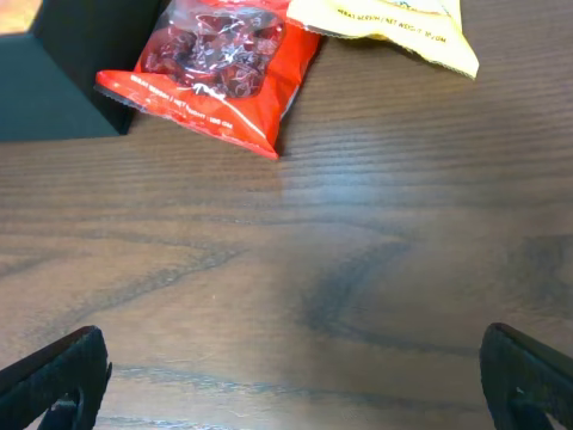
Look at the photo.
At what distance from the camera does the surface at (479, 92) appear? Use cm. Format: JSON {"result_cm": 21.5}
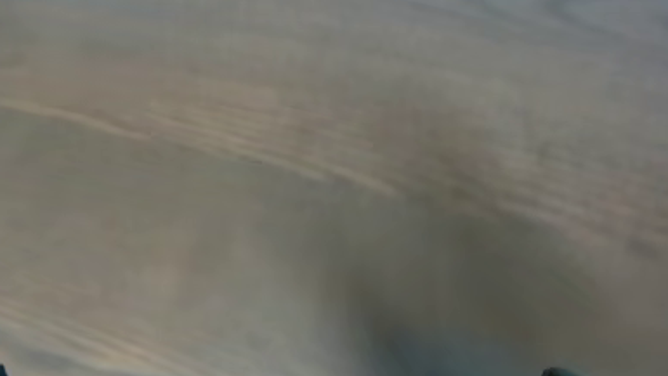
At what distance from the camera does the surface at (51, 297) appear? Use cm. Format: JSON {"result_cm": 39.4}
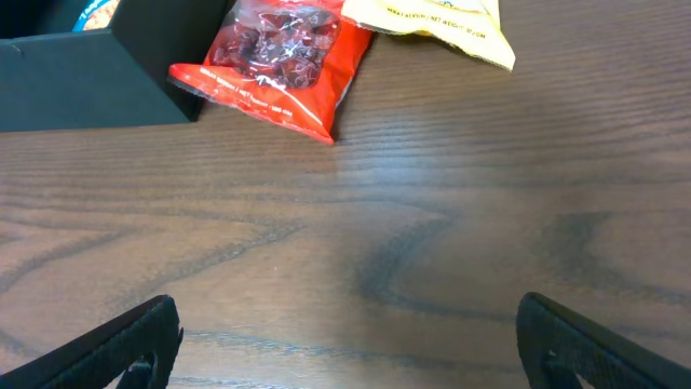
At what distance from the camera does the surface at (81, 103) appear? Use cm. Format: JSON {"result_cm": 23.1}
